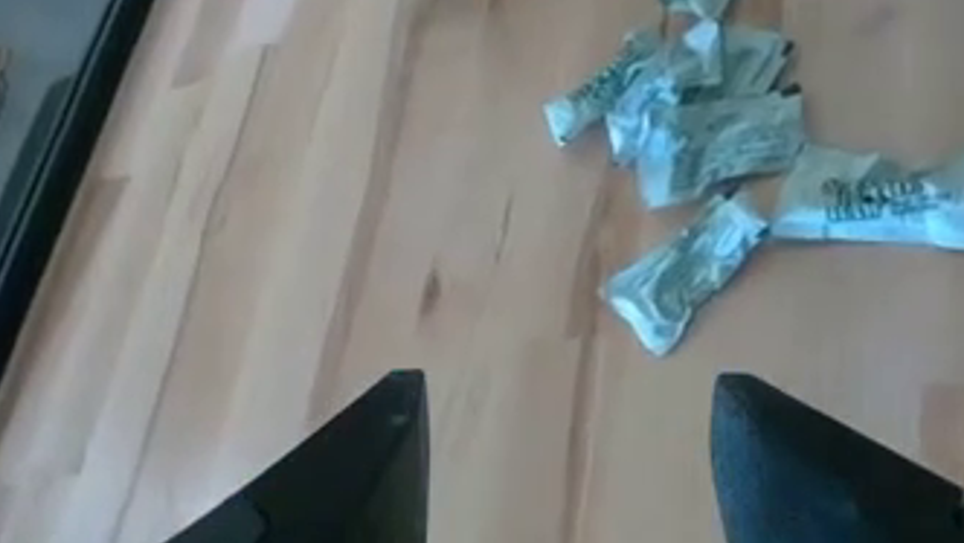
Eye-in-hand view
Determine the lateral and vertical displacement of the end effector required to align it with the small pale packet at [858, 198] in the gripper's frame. Right by 9.7cm and down by 2.4cm.
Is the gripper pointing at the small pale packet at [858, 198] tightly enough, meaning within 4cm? No.
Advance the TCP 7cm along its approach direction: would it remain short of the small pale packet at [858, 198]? Yes.
